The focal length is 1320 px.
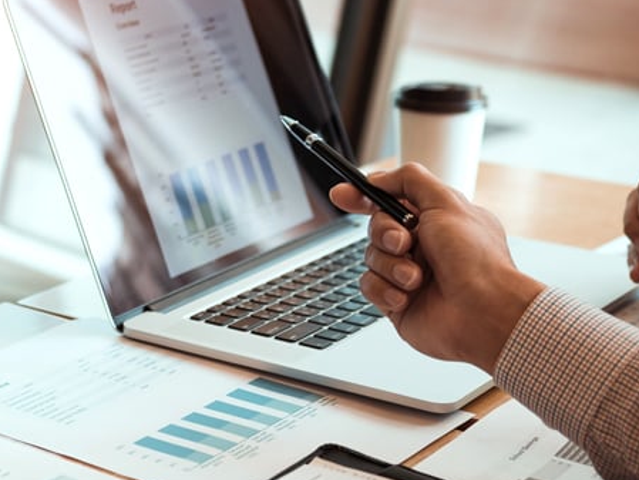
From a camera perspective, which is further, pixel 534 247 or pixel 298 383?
pixel 534 247

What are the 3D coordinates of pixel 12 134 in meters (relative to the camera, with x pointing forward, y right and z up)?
(2.32, -0.55, 0.19)

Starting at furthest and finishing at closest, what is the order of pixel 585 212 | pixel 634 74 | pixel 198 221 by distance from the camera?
pixel 634 74, pixel 585 212, pixel 198 221

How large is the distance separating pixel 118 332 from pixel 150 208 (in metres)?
0.11

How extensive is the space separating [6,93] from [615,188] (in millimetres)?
1118

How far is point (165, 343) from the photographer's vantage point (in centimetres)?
105

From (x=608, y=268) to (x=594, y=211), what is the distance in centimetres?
29

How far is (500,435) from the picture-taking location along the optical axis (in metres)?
0.92

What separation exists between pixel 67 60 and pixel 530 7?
2.36 m

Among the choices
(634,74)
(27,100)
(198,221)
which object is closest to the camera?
(198,221)

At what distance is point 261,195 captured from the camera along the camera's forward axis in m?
1.25

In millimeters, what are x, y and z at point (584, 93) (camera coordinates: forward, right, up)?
(3363, 666, 370)

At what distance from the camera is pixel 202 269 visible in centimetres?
116

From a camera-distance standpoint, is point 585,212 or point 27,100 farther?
point 27,100

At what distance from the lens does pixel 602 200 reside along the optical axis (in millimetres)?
1608

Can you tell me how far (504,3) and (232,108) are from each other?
2.18 meters

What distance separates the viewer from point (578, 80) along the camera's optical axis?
11.0 feet

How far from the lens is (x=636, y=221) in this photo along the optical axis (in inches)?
46.8

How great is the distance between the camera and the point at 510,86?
3.39m

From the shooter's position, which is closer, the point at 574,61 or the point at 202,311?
the point at 202,311

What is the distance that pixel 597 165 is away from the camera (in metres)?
3.25

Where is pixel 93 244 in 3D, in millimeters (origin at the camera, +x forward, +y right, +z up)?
(1064, -183, -4)

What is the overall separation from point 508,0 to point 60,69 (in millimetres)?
2351
